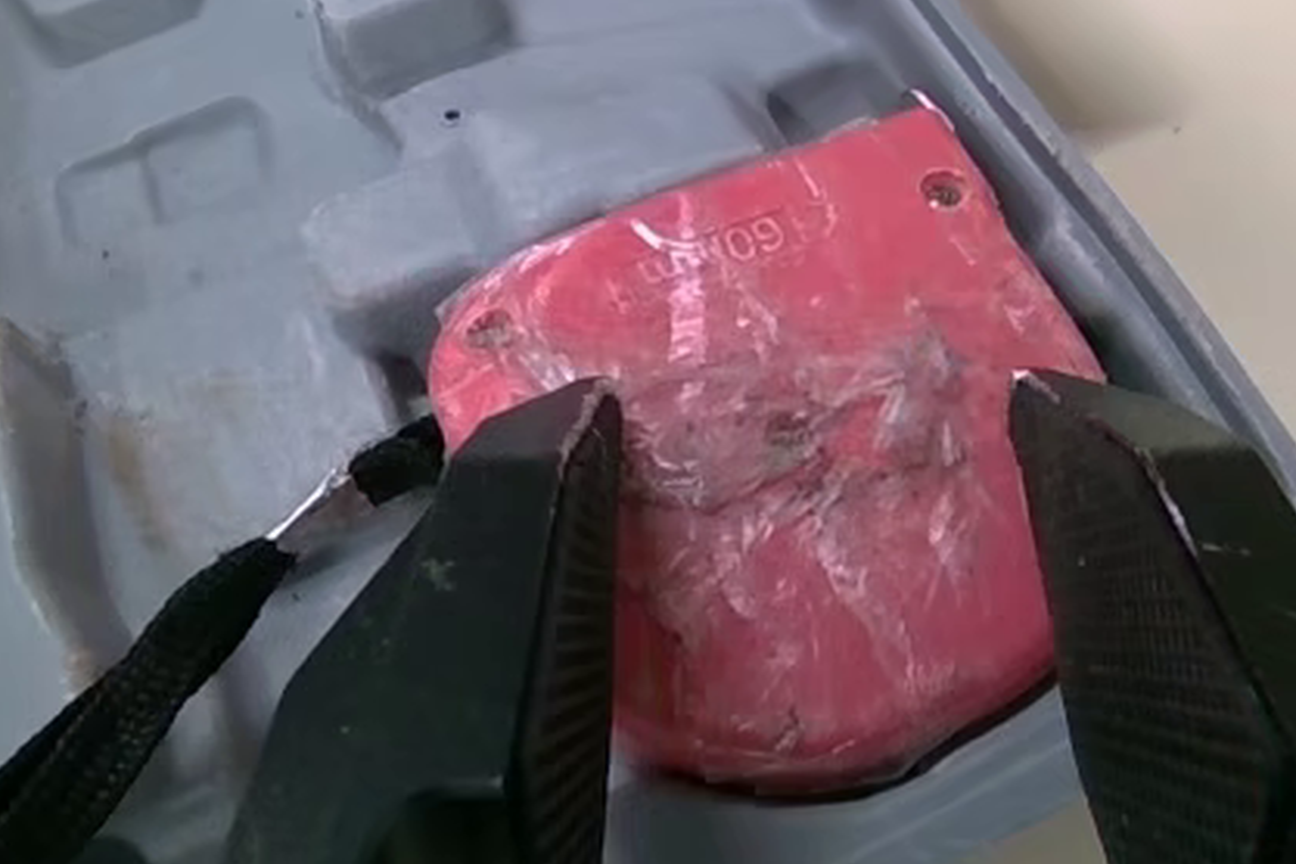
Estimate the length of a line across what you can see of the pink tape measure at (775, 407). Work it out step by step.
Physical span ≈ 5.4 cm
Edges: (653, 196), (961, 729)
Span in the image = sqrt((961 - 653)^2 + (729 - 196)^2) = 616 px
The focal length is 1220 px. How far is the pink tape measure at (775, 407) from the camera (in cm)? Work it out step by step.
Distance from the camera = focal length * physical span / span in the image = 1220 * 5.4 / 616 = 10.7 cm
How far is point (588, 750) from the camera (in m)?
0.074
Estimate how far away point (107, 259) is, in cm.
12.6
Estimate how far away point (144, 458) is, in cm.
11.3
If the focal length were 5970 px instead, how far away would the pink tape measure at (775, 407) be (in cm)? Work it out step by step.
Distance from the camera = focal length * physical span / span in the image = 5970 * 5.4 / 616 = 52.3 cm
